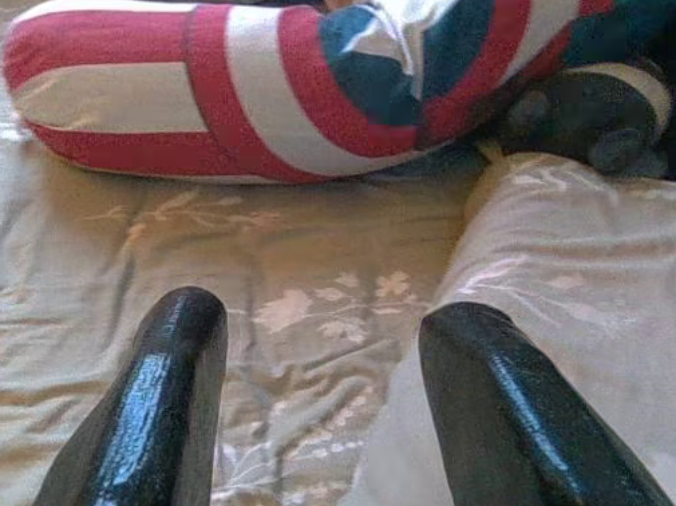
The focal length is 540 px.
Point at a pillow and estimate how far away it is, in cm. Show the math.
Pixel: (200, 91)
Endpoints: (346, 9), (356, 174)
Span in pixels = √((356 - 346)² + (174 - 9)²) = 165 px
Real span ≈ 19.9 cm
Depth = focal length × real span / span in pixels = 540 × 19.9 / 165 = 65.1 cm
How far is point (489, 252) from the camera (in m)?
0.545
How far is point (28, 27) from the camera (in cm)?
61.8
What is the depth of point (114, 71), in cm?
59.4
